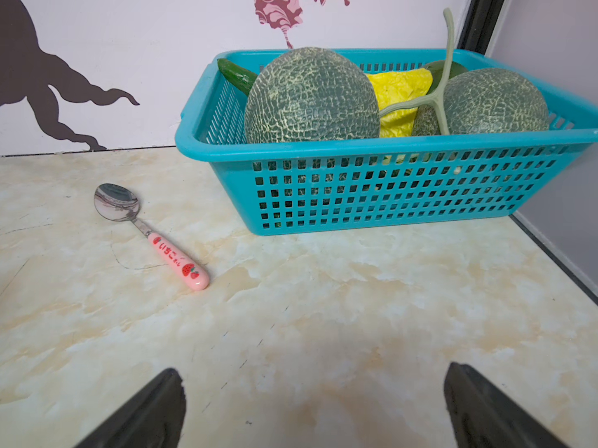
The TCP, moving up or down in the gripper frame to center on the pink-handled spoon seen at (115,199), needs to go 2 centimeters down.
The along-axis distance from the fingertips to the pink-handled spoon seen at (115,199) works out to 21 centimeters.
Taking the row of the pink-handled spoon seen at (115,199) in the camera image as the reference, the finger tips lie below it.
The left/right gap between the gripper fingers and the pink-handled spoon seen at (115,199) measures 22 centimeters to the left.
